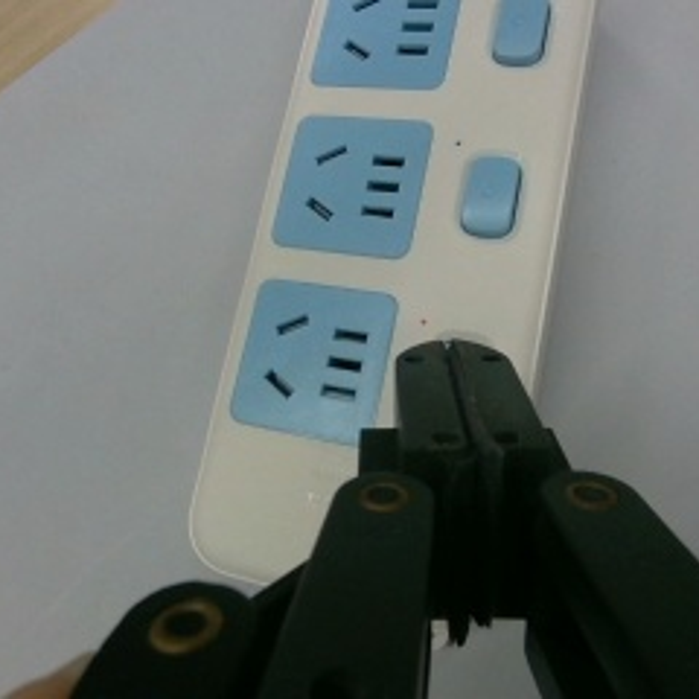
Prompt: If you cut the photo in half but wanted to keep the blue switch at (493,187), which half would you throw away, left or right?
Response: Left.

Prompt: Would turning the camera right swing it toward or away from the blue switch?
Response: Toward.

